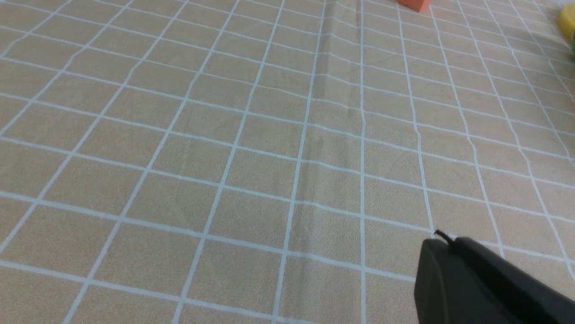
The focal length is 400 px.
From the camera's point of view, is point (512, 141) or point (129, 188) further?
point (512, 141)

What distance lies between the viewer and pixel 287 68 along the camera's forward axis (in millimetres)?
378

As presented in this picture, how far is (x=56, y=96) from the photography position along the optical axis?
291 mm

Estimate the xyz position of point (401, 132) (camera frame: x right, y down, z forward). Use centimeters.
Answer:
(9.5, -3.0, 34.7)

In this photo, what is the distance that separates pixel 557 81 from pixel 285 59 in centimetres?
32.9

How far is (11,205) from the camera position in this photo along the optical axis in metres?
0.224

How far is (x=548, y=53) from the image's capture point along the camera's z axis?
1.738ft

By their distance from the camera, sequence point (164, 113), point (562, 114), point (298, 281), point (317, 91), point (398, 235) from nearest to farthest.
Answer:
point (298, 281)
point (398, 235)
point (164, 113)
point (317, 91)
point (562, 114)

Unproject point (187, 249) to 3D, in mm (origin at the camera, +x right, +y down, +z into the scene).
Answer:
(-58, 46, 227)

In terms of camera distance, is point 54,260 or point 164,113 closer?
point 54,260

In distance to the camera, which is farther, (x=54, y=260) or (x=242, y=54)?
(x=242, y=54)

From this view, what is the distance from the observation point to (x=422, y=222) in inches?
10.98

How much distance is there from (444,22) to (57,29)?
444mm

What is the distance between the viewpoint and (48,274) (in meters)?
0.202

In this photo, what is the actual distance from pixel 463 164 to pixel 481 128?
0.063m

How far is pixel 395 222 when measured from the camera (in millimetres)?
274

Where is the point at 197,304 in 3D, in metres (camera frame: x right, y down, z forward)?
(-0.047, 0.070, 0.207)

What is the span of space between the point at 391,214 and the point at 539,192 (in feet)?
0.461

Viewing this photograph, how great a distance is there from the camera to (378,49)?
0.441 meters

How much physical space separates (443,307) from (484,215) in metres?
0.233

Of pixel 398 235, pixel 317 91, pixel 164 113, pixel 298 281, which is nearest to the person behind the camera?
pixel 298 281

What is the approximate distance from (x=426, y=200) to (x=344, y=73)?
0.159m

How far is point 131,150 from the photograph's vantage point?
27.0 cm
